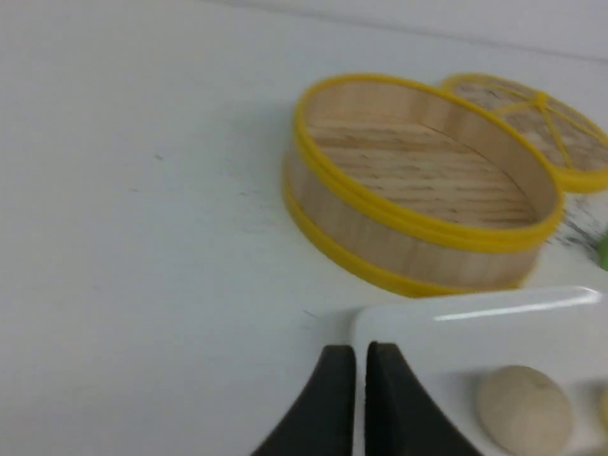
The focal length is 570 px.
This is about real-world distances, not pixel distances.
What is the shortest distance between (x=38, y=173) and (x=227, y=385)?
0.217 metres

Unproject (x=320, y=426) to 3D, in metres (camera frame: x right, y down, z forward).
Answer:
(0.002, 0.029, 0.083)

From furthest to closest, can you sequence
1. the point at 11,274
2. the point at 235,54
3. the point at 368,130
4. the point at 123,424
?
1. the point at 235,54
2. the point at 368,130
3. the point at 11,274
4. the point at 123,424

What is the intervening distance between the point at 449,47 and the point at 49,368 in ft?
2.376

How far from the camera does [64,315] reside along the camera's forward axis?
0.336m

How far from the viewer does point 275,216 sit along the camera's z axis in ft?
1.465

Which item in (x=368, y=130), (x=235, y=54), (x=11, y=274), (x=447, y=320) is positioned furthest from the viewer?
(x=235, y=54)

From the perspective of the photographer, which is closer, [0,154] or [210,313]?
[210,313]

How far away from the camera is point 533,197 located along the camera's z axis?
488 mm

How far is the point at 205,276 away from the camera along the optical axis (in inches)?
15.04

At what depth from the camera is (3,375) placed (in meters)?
0.300

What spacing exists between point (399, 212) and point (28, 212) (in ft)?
0.802

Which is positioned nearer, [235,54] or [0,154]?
[0,154]

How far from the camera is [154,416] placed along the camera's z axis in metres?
0.299

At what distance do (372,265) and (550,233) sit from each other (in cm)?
13.3

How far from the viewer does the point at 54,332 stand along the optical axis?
32.6cm

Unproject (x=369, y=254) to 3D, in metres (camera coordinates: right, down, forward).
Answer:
(0.046, 0.019, 0.399)

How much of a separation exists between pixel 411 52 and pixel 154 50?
356mm

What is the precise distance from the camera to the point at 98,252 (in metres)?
0.378

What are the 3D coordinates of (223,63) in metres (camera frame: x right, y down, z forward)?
(-0.085, -0.176, 0.623)

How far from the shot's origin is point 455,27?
2.836 feet

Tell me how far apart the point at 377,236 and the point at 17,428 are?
23.2 cm

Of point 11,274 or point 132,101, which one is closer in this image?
point 11,274
